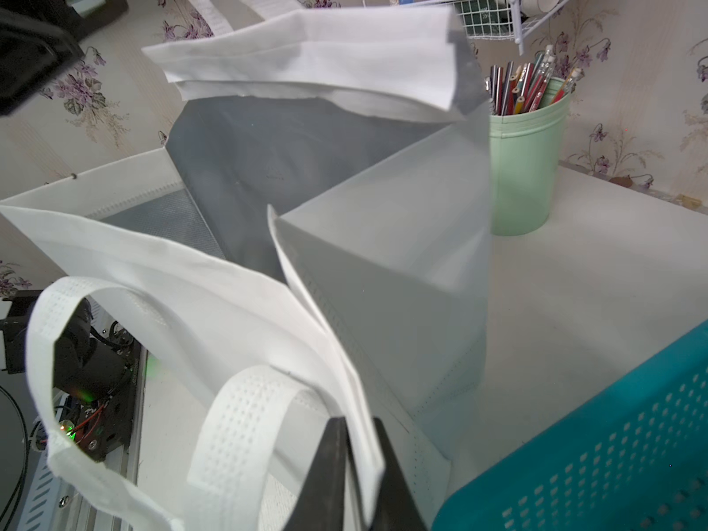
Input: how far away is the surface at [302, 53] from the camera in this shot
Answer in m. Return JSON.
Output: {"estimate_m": 0.100}
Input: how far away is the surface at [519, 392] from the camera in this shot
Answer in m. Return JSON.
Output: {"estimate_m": 0.284}
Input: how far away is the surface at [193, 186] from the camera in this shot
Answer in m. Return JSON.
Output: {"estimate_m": 0.236}
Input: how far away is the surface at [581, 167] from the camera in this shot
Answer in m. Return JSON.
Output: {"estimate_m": 0.506}
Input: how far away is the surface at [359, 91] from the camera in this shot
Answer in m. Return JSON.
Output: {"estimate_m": 0.105}
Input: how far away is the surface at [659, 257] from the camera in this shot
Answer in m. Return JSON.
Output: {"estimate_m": 0.338}
